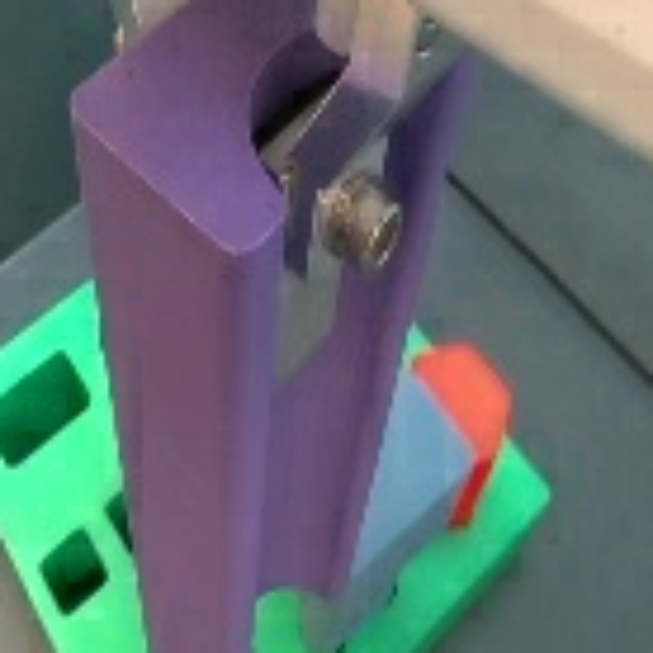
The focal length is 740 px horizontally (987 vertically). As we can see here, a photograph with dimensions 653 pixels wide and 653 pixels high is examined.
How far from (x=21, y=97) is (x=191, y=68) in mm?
376

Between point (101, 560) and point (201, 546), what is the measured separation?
20.5 centimetres

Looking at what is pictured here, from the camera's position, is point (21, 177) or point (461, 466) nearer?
point (461, 466)

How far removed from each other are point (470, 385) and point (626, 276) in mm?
185

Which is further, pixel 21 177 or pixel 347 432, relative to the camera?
pixel 21 177

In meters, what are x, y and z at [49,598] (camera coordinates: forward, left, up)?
(0.330, 0.131, -0.097)

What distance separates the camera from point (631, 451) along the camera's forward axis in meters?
0.459

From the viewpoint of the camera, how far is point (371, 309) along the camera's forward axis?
169 millimetres

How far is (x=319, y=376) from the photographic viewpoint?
18.0cm

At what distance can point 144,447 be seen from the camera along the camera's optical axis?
0.153 meters

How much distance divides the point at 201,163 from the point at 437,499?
17.6 centimetres

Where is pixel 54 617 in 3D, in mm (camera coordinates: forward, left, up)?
(326, 128, -103)

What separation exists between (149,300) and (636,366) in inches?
16.52

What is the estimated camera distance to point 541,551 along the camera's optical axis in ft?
1.394

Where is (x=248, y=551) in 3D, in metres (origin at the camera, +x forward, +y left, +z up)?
(0.157, 0.017, -0.036)

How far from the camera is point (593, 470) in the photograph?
0.451m

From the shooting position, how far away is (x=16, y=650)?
0.364 meters

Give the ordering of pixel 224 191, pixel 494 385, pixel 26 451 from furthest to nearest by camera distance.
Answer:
pixel 26 451, pixel 494 385, pixel 224 191

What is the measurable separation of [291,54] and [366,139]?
1.6cm

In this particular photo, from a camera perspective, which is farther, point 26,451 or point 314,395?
point 26,451

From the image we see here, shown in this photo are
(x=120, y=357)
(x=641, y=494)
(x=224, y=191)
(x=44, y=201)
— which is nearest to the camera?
(x=224, y=191)

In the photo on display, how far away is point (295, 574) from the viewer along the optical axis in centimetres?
23.2

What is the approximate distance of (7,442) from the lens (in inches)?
15.33
